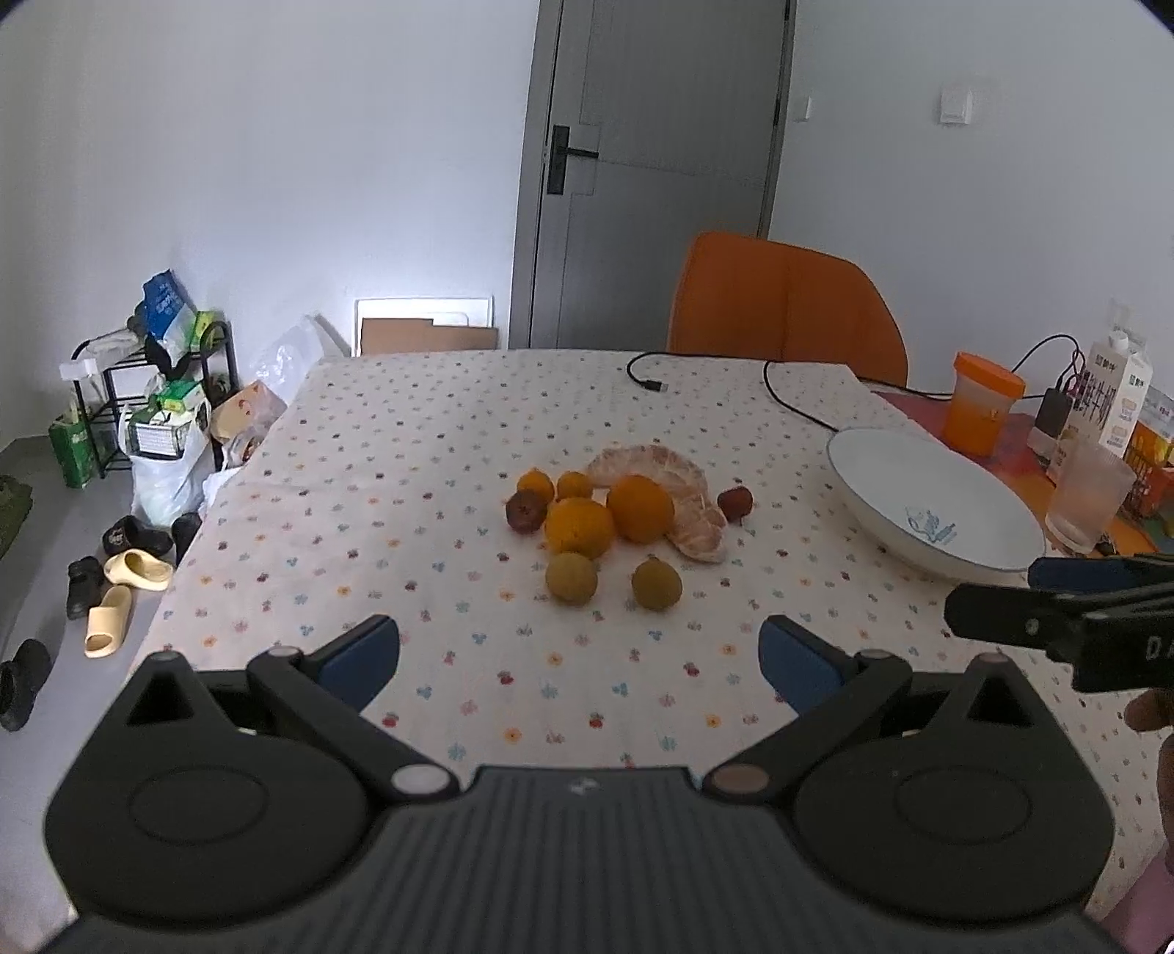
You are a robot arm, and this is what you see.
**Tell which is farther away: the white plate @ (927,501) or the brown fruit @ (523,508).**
The white plate.

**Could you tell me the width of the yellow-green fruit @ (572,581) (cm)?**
2.7 centimetres.

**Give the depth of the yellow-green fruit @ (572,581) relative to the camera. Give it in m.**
0.284 metres.

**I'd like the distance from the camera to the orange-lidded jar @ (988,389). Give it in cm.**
51.6 centimetres.

